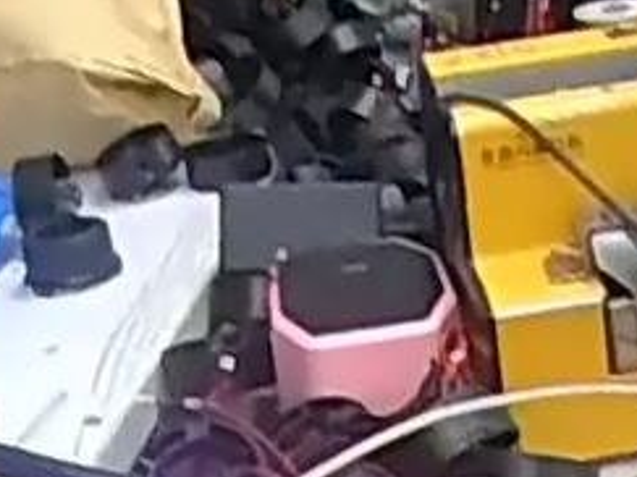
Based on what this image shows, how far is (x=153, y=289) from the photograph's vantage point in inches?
34.63

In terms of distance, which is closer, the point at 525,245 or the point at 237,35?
the point at 525,245

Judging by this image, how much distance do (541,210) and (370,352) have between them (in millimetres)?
96

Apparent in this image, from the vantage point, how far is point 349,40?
119.6 centimetres

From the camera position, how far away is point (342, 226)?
83.9 centimetres

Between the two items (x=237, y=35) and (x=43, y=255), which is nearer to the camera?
(x=43, y=255)

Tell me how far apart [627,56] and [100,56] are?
391 millimetres

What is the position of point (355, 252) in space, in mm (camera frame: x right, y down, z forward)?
(19, 7, 836)

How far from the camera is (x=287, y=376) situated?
0.718m

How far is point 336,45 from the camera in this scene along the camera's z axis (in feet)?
3.926

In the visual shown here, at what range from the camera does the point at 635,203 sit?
0.698 metres

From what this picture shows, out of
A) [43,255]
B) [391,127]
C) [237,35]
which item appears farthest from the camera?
[237,35]

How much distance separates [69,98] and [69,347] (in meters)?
0.263

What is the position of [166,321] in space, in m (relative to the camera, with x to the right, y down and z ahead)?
(-0.076, 0.041, 0.818)

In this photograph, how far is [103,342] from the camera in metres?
0.820

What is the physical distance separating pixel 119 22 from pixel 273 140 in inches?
4.91

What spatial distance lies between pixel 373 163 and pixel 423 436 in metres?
0.324

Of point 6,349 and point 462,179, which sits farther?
point 6,349

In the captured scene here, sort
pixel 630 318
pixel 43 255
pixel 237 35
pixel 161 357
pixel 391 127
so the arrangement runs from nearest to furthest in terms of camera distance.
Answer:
pixel 630 318 < pixel 161 357 < pixel 43 255 < pixel 391 127 < pixel 237 35

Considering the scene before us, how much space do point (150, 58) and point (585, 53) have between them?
14.12 inches

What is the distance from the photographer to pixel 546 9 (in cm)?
115.4

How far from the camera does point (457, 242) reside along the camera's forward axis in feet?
2.523

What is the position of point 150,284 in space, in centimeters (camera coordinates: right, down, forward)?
(-9.2, 2.5, 89.9)
